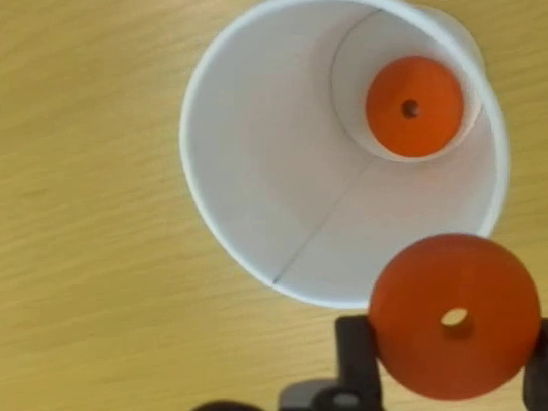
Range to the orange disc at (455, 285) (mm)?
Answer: Approximately 157 mm.
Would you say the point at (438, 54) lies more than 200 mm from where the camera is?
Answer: Yes.
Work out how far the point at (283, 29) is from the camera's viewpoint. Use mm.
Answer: Approximately 215 mm.
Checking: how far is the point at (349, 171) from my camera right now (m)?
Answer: Approximately 0.284 m.
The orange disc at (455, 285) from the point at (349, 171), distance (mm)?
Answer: Approximately 131 mm.
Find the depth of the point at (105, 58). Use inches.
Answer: Approximately 13.3 in.
